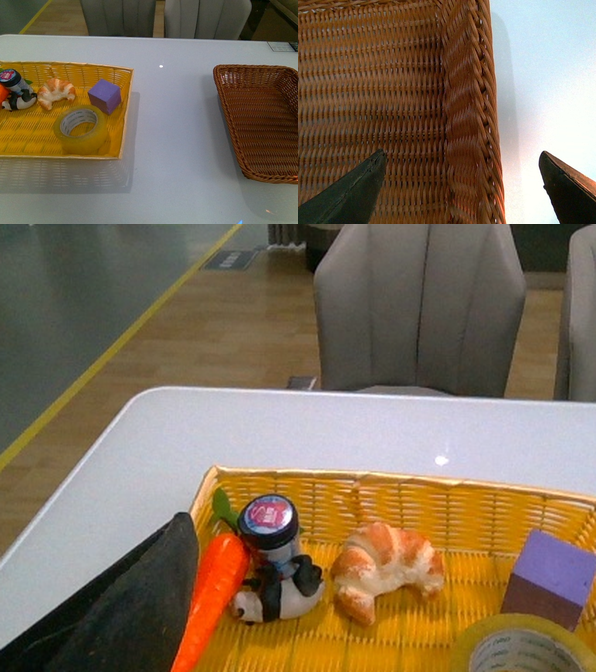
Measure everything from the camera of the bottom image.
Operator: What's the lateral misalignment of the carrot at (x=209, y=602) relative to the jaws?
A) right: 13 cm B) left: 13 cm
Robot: B
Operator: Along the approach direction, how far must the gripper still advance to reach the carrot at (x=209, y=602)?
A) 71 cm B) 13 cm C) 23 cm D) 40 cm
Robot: C
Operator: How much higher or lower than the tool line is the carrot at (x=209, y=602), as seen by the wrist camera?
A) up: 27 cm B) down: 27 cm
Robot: B
